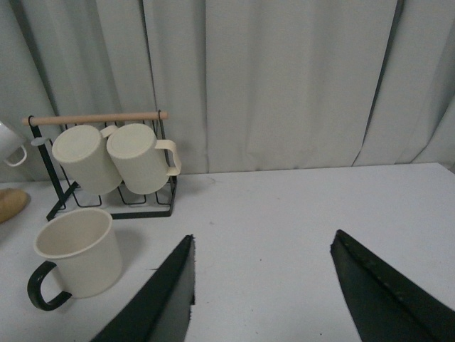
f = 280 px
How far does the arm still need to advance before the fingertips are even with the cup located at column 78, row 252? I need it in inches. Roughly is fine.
roughly 6 in

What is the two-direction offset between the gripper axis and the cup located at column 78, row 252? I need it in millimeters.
181 mm left; 172 mm down

